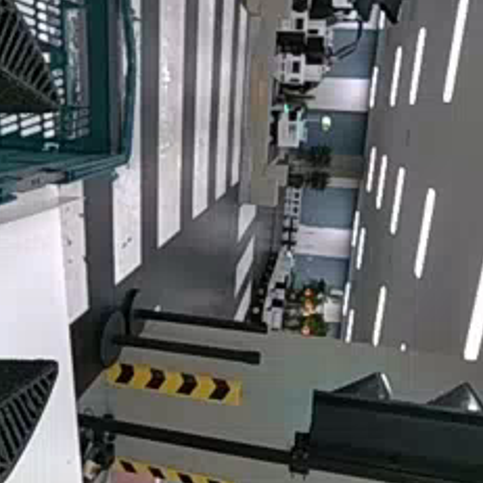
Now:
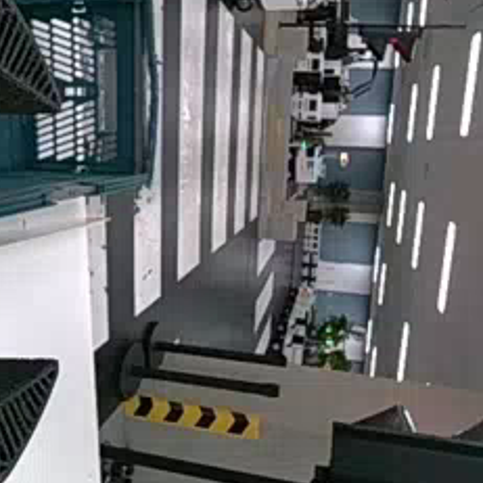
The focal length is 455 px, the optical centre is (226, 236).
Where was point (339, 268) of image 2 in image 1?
[319, 233]
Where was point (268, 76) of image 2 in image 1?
[251, 35]
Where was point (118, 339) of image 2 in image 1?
[98, 307]
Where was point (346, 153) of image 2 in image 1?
[328, 117]
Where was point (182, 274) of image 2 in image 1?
[163, 241]
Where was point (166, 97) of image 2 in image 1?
[144, 56]
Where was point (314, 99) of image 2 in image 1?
[297, 60]
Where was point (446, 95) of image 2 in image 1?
[430, 59]
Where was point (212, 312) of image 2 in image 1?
[193, 278]
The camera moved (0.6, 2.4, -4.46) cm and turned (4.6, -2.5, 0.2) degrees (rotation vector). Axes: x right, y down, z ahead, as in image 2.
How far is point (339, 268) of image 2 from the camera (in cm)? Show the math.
Same point in image 1: (319, 233)
Lens distortion: small
Without the rotation = (319, 233) rotated by (-4.6, 2.5, -0.2) degrees = (340, 269)
Disparity in x = 340 − 339 = 1 px, too small to triangulate
Depth by eye ≈ 1179.1 cm
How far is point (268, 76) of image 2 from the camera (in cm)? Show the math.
Same point in image 1: (251, 35)
Lens distortion: small
Without the rotation = (251, 35) rotated by (-4.6, 2.5, -0.2) degrees = (269, 77)
Disparity in x = 269 − 268 = 1 px, too small to triangulate
Depth by eye ≈ 649.5 cm
